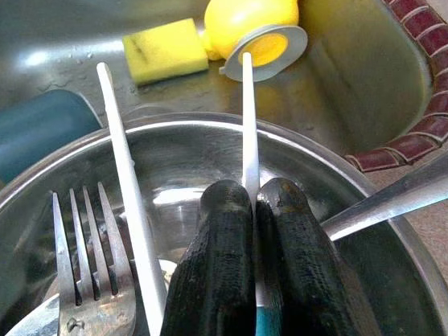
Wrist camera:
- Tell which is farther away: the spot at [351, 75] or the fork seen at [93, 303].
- the spot at [351, 75]
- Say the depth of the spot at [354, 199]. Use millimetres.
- 115 millimetres
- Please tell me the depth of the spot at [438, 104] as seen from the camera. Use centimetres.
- 17.2 centimetres
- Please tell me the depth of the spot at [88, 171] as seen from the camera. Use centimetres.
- 14.1 centimetres
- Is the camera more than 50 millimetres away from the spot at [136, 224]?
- yes
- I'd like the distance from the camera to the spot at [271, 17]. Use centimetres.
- 32.6 centimetres
